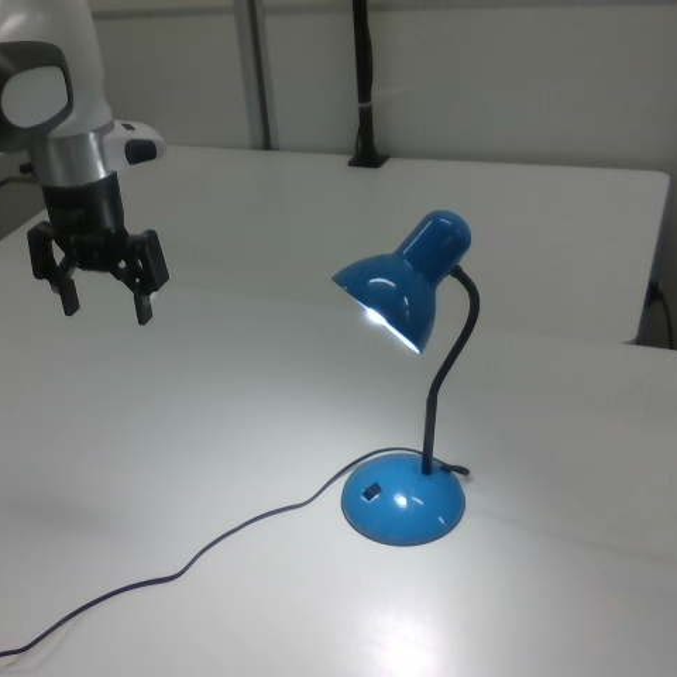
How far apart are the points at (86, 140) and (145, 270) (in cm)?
14.3
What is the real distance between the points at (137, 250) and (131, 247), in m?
0.01
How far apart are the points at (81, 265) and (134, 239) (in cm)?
7.5
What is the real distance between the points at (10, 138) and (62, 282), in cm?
23.4
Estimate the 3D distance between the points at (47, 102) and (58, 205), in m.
0.13
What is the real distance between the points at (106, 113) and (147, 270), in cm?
15.7
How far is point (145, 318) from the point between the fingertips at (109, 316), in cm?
5.2
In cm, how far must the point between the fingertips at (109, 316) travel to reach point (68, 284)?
5.6
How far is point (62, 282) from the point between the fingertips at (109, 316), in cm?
6.1
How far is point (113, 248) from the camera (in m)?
0.87
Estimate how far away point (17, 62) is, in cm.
69.4
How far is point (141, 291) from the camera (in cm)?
88.1
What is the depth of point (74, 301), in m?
0.94
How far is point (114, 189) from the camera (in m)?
0.85
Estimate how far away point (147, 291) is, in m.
0.89
